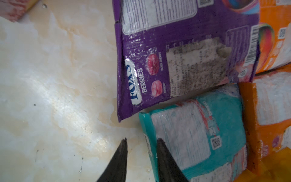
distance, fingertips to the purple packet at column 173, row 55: 8.2 cm
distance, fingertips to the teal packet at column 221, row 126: 9.6 cm
